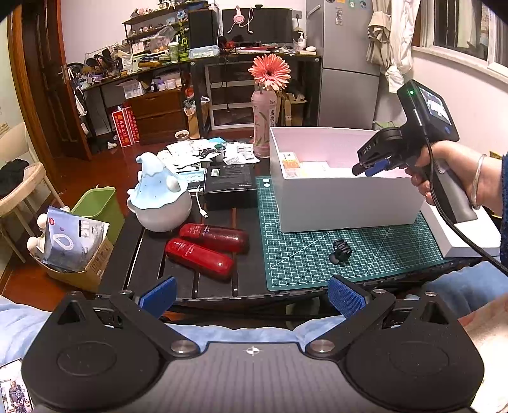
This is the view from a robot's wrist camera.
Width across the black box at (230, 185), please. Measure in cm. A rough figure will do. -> 10cm
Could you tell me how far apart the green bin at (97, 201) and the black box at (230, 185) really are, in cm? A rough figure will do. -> 101cm
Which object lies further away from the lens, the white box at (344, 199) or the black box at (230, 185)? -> the black box
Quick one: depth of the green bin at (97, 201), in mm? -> 1073mm
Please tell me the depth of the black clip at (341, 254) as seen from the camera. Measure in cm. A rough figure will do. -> 35cm
